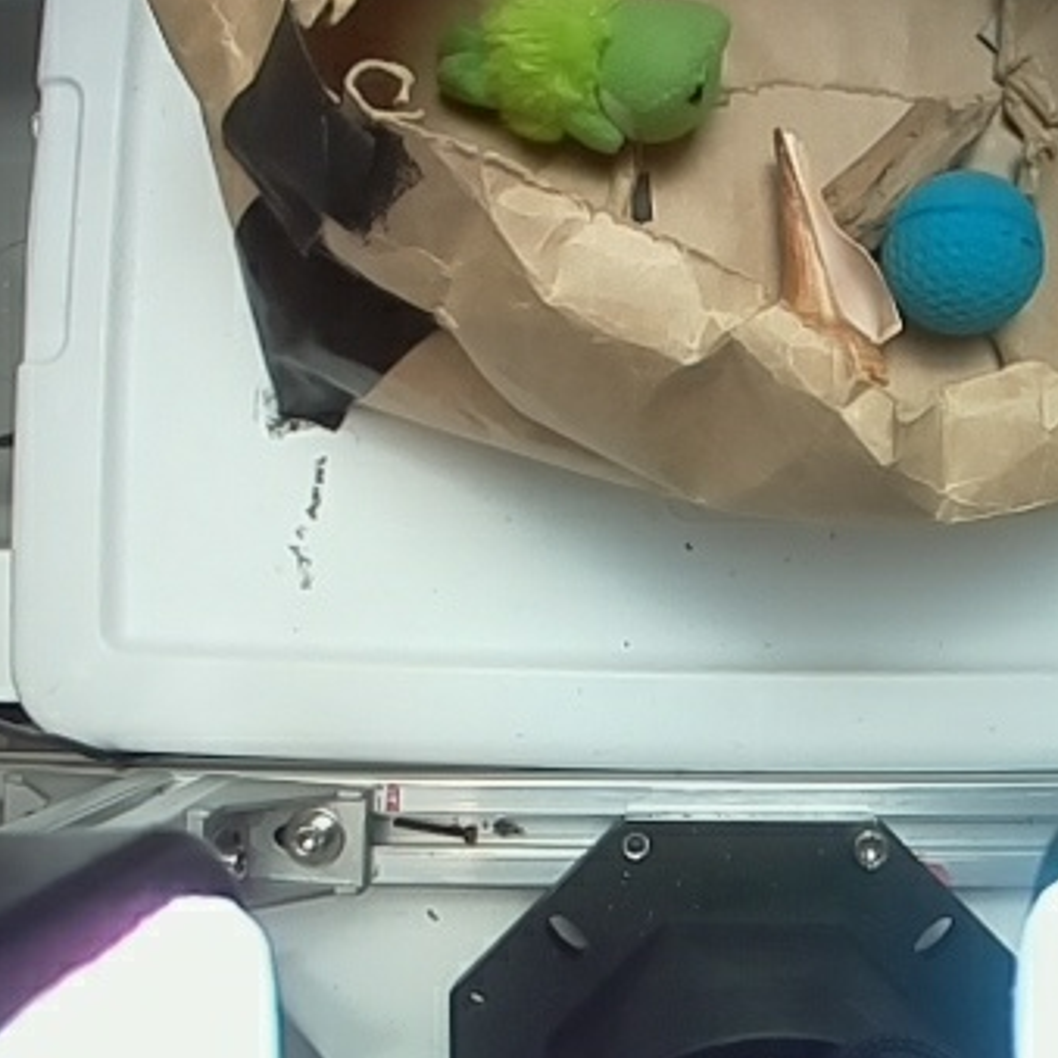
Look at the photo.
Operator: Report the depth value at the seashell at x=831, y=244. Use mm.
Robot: 270 millimetres
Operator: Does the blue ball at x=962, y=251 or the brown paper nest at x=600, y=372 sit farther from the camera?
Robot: the blue ball
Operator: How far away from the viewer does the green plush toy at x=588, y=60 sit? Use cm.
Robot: 25 centimetres
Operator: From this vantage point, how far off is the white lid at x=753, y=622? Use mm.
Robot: 281 millimetres
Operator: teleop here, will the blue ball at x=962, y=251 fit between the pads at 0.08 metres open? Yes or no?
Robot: yes
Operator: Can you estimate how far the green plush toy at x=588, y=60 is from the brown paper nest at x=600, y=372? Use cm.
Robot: 11 centimetres
